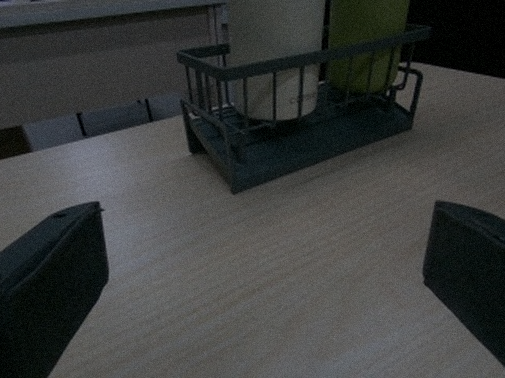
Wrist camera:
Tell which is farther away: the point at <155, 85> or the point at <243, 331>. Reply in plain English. The point at <155, 85> is farther.
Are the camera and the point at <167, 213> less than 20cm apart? no
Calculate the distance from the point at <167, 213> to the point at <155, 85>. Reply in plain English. Roughly 141.2cm.
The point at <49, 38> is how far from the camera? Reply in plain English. It's 124.3cm away.
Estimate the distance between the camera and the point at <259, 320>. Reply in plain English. Close to 18.4cm.
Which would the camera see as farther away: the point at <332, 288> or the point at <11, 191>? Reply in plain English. I think the point at <11, 191>.
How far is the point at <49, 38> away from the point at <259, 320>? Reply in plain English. Approximately 145.7cm.
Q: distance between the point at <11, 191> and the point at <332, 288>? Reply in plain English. Straight line: 29.3cm.
